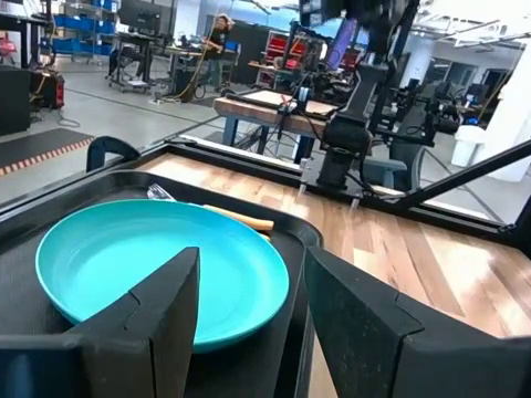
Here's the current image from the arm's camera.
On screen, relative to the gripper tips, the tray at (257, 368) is lower.
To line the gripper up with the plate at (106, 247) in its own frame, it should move 13.9 cm to the left and 12.5 cm down.
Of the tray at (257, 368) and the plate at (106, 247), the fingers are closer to the tray.
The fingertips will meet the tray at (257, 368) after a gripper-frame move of 1.7 cm to the right, 17.3 cm down and 13.2 cm forward.
